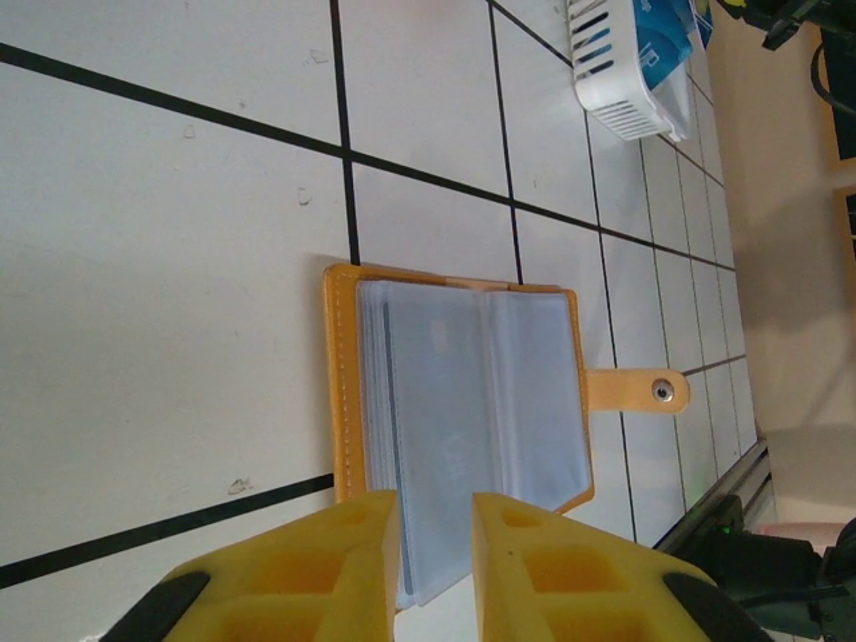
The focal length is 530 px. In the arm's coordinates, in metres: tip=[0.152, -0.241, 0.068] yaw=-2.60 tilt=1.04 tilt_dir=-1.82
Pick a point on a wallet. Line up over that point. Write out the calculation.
Wallet: at (464, 393)
Where the gripper would land: (246, 490)
Error right in the picture ≈ 0.075 m
Error up in the picture ≈ 0.027 m
Picture right, in the arm's axes = (cos(yaw), sin(yaw)) = (cos(-2.60), sin(-2.60)) = (-0.857, -0.516)
Picture up, in the arm's axes = (-sin(yaw), cos(yaw)) = (0.516, -0.857)
Move = error right * picture right + error up * picture up = 0.075 * (-0.857, -0.516) + 0.027 * (0.516, -0.857) = (-0.050, -0.062) m
New position = tip + move = (0.152, -0.241) + (-0.050, -0.062) = (0.102, -0.303) m
Length of the move = sqrt((-0.050)^2 + (-0.062)^2) = 0.080 m
Lined up before moving (within 0.02 m)? 0.080 >= 0.02, so no
